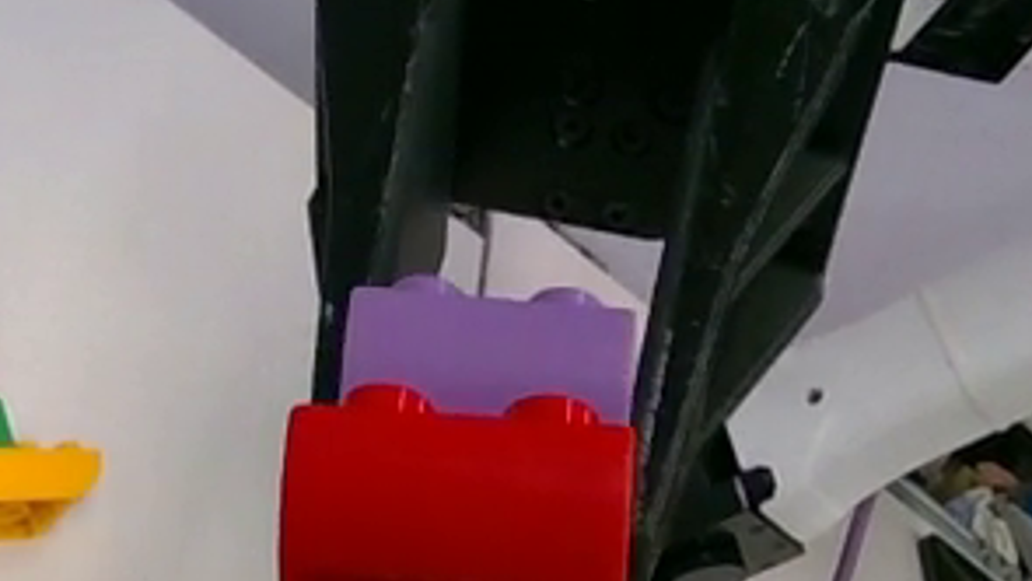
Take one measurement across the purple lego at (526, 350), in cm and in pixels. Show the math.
Real span ≈ 3.1 cm
Edges: (348, 337), (634, 359)
Span in the image = sqrt((634 - 348)^2 + (359 - 337)^2) = 287 px
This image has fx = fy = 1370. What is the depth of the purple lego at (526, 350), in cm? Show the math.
Depth = focal length * real span / span in the image = 1370 * 3.1 / 287 = 14.8 cm
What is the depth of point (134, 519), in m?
0.507
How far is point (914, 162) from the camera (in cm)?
79.3
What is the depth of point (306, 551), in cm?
12.2
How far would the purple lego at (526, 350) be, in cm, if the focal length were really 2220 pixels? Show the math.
Depth = focal length * real span / span in the image = 2220 * 3.1 / 287 = 24.0 cm
